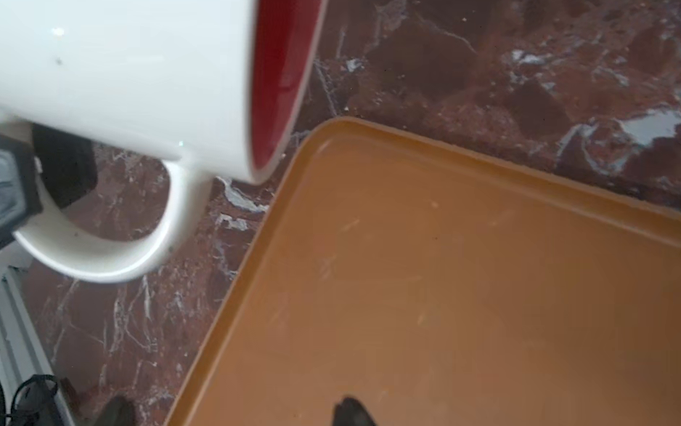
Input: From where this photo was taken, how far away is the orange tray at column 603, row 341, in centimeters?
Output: 22.8 cm
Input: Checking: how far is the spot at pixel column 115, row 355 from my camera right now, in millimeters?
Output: 411 mm
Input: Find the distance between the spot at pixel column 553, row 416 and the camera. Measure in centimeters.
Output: 23.0 cm
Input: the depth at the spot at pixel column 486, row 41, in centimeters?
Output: 29.7 cm
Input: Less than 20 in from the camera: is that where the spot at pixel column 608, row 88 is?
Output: yes
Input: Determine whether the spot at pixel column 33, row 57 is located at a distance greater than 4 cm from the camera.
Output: yes
